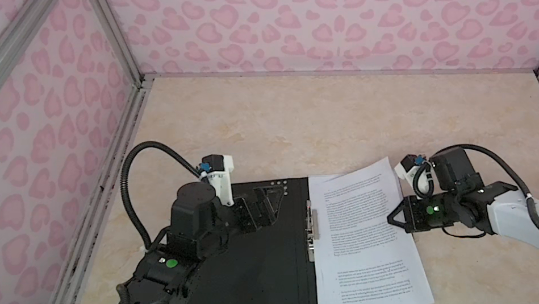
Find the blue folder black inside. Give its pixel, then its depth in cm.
(264, 272), 87.7 cm
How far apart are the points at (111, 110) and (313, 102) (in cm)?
55.0
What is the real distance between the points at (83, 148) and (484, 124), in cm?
101.4
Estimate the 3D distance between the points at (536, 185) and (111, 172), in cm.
103.5
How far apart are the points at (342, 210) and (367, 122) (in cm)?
26.8
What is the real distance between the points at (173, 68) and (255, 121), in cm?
32.9
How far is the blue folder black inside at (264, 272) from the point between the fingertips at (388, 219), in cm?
27.8
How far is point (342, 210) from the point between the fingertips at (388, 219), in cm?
11.3
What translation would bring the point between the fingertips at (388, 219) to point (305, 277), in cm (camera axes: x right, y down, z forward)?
-17.1, 11.3, -2.1
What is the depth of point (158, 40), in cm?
117.9
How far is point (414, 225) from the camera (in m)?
0.780
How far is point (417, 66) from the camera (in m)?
1.262
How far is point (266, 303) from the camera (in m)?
0.837
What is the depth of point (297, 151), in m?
1.065
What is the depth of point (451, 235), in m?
0.777
